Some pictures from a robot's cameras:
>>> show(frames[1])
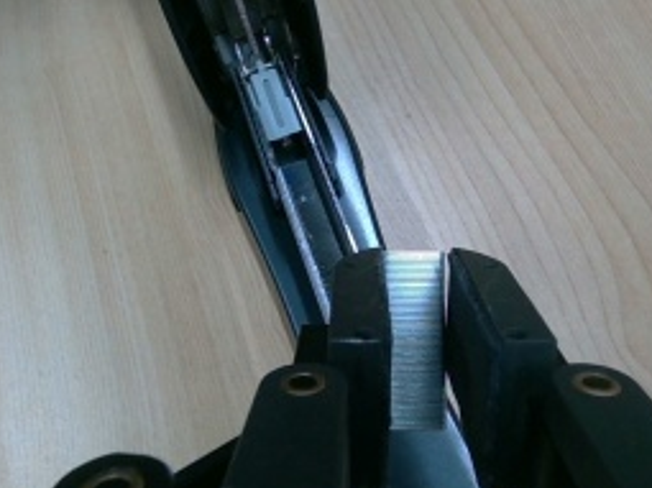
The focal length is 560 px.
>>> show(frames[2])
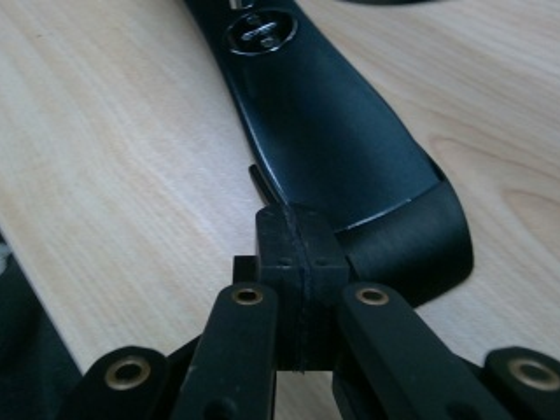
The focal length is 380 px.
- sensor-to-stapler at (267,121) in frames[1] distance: 19.1 cm
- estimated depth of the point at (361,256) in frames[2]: 9.3 cm
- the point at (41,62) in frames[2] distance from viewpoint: 16.8 cm
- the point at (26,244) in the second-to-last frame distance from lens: 23.1 cm
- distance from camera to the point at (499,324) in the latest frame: 10.7 cm
